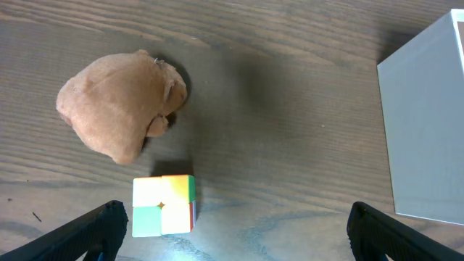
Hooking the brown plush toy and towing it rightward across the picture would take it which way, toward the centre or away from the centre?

Toward the centre

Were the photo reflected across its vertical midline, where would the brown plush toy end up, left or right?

Right

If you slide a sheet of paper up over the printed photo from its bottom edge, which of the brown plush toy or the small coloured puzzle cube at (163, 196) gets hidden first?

The small coloured puzzle cube

